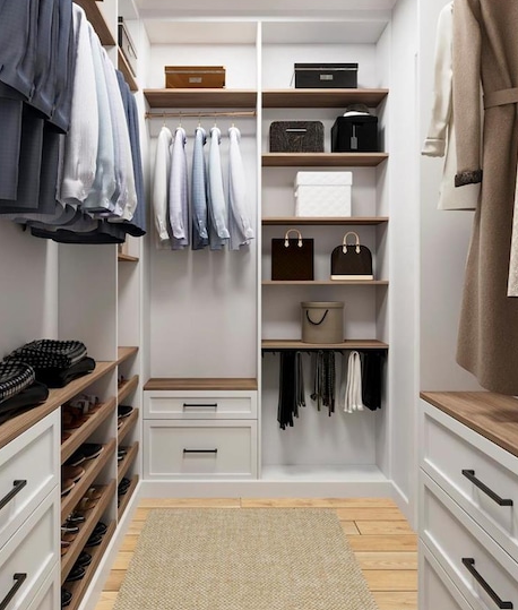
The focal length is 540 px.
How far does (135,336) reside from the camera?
2.85 metres

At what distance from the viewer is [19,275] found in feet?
6.27

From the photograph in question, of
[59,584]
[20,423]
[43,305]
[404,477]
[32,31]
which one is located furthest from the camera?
[404,477]

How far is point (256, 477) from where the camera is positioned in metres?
2.95

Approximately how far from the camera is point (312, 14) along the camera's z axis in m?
2.93

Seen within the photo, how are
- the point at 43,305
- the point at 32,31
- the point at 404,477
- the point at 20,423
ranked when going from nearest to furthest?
the point at 32,31 < the point at 20,423 < the point at 43,305 < the point at 404,477

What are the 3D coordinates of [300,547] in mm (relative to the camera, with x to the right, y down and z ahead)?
(174, 1037, 2382)

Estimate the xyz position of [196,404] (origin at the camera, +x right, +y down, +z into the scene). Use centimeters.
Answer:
(-34, 54, 294)

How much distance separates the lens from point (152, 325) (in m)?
3.20

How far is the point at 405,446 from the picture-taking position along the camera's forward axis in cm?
279

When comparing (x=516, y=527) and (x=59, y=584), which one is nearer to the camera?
(x=516, y=527)

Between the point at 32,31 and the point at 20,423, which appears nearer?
the point at 32,31

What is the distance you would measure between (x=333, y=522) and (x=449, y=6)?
7.19ft

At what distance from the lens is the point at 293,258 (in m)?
3.06

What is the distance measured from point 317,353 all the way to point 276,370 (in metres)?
0.27

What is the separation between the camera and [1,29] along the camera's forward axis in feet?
3.26

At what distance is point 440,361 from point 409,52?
5.52ft

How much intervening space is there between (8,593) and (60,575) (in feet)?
1.39

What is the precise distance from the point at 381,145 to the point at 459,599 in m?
2.34

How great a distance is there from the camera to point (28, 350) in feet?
5.83

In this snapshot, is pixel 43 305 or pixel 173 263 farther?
pixel 173 263

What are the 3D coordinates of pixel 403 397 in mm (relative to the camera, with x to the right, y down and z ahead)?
(733, 470, 2821)

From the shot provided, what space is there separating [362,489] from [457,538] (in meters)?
1.56
